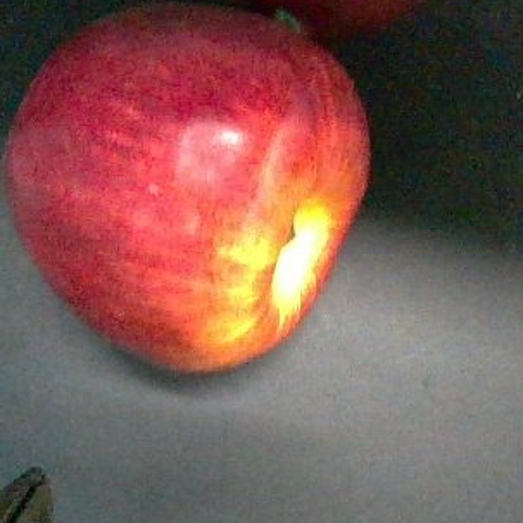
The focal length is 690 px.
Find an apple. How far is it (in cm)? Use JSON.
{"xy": [185, 156], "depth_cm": 12.2}
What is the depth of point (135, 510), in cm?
19.8
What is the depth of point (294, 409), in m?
0.200
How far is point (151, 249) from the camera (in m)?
0.125
